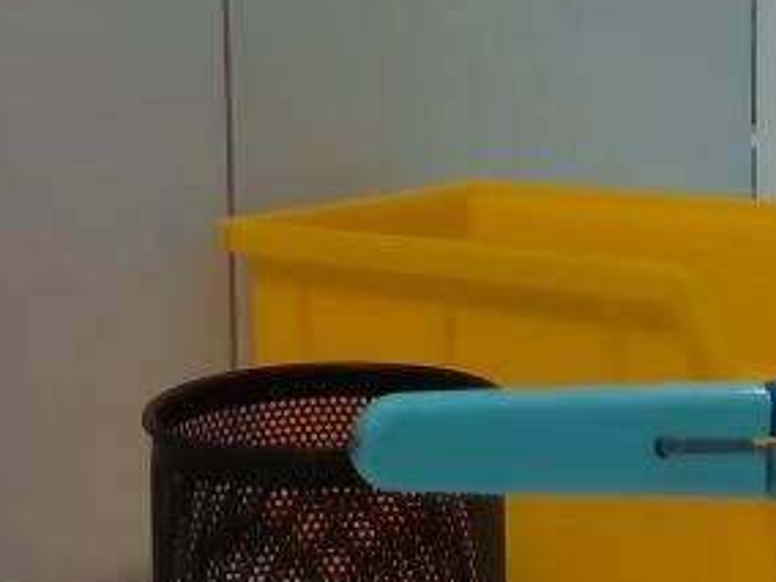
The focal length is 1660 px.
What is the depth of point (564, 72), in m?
0.759
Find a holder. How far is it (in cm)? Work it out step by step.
Pixel: (326, 564)
Endpoints: (154, 558), (504, 558)
Span in the image = 504 − 154 = 350 px
True span ≈ 7.5 cm
Distance from the camera = focal length × true span / span in the image = 1660 × 7.5 / 350 = 35.6 cm
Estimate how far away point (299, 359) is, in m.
0.548
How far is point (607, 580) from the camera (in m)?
0.480
